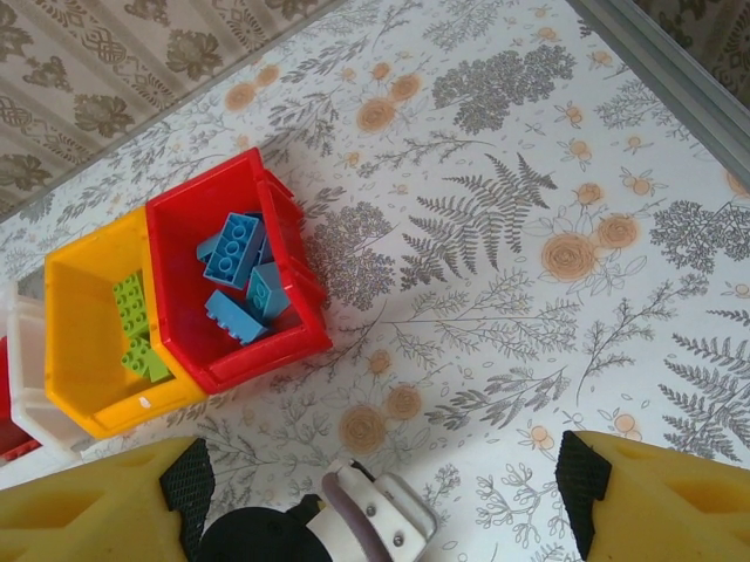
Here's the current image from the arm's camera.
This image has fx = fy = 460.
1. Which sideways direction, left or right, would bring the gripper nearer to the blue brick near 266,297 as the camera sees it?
left
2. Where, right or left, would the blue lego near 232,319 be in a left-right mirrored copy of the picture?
right
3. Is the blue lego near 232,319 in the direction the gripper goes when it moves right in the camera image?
no
